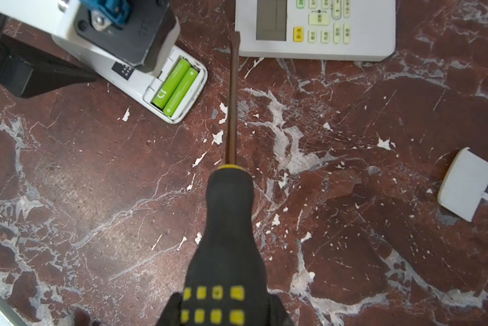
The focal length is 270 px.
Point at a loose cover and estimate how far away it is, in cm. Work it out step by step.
Pixel: (466, 183)
Opposite edges: (451, 210), (483, 159)
Apparent size = √((483 - 451)² + (210 - 159)²) = 60 px
Real size ≈ 4.8 cm
Depth = focal length × real size / apparent size = 270 × 4.8 / 60 = 21.6 cm
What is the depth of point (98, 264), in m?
0.232
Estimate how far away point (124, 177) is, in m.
0.237
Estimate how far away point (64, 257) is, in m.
0.233
